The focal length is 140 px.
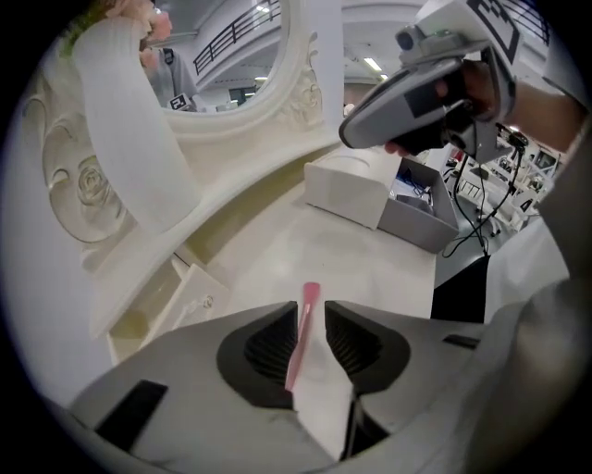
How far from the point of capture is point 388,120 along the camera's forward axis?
2.87 inches

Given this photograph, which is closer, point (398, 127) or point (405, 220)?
point (398, 127)

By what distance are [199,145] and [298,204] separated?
0.694ft

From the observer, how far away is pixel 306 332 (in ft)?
0.445

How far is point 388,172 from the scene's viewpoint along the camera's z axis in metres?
0.212

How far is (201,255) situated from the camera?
20.3 centimetres

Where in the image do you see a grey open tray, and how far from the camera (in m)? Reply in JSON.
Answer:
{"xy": [415, 209], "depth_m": 0.161}

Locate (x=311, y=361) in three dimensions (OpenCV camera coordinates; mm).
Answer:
(7, 132, 116)

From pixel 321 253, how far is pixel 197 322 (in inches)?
6.95

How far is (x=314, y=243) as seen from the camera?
21.5 centimetres

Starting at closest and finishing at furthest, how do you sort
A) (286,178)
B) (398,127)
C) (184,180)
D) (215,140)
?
(398,127)
(184,180)
(215,140)
(286,178)

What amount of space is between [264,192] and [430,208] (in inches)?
13.51

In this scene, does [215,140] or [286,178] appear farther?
[286,178]

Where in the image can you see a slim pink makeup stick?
(301, 329)

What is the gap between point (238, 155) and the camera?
251mm

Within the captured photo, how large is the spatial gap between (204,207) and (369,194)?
0.215 m

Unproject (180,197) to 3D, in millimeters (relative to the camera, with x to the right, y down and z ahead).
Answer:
(-139, -42, 125)

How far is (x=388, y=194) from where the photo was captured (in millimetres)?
168

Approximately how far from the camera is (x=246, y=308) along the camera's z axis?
0.155 metres
